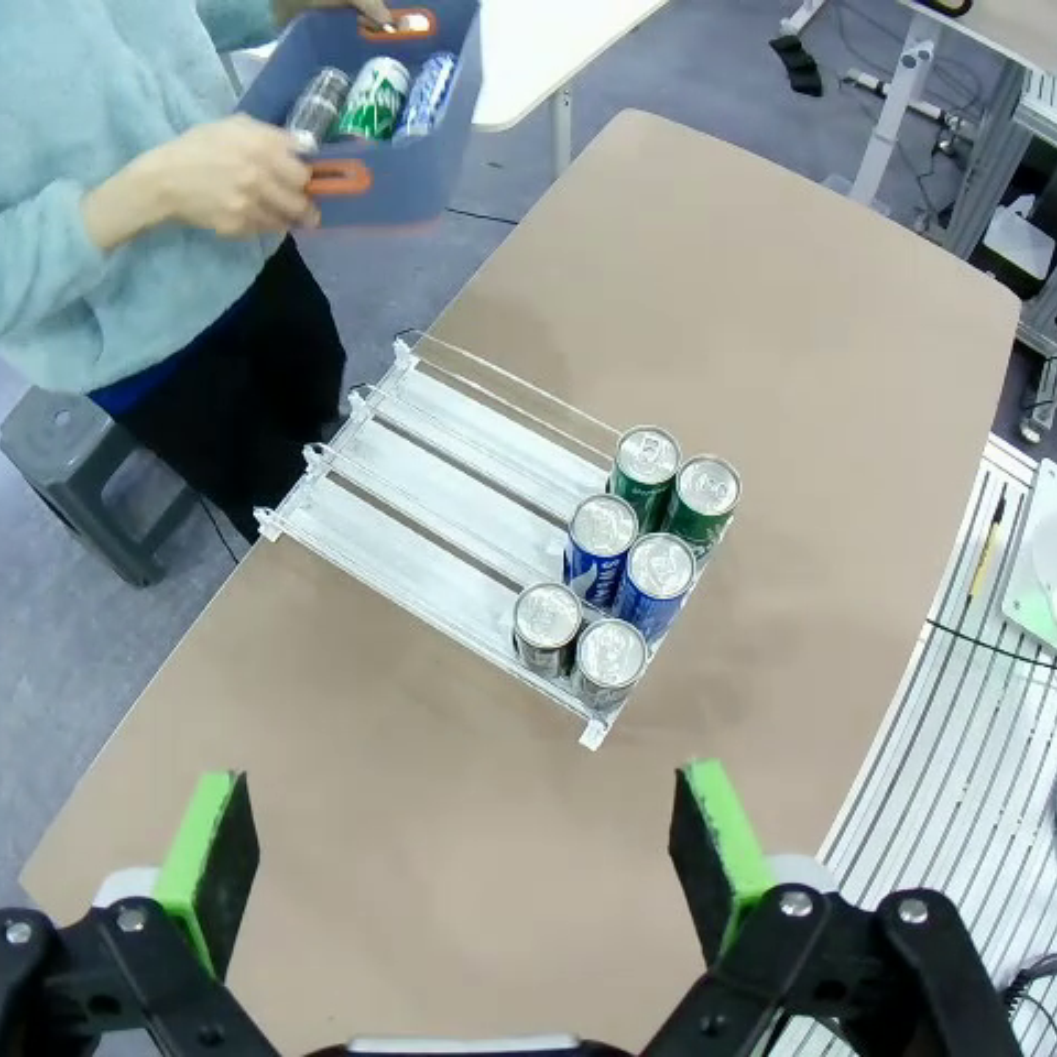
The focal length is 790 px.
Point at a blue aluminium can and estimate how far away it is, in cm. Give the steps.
Position in the image: (606, 522)
Endpoints: (569, 538), (625, 558)
Span in the image = √((625 - 569)² + (558 - 538)²) = 59 px
True span ≈ 4.4 cm
Distance from the camera = focal length · true span / span in the image = 790 · 4.4 / 59 = 58.9 cm
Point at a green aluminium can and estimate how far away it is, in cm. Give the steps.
Position in the image: (646, 461)
Endpoints: (614, 472), (673, 487)
Span in the image = √((673 - 614)² + (487 - 472)²) = 61 px
True span ≈ 4.8 cm
Distance from the camera = focal length · true span / span in the image = 790 · 4.8 / 61 = 62.2 cm
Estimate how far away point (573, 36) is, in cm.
105.8
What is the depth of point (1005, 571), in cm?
81.9
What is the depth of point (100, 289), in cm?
66.8
